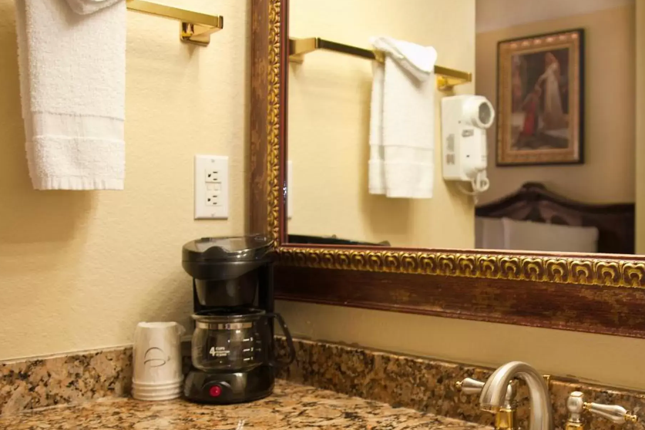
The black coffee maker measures 14 centimeters across.
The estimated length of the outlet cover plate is 10 centimeters.
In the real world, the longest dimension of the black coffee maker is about 26 centimeters.
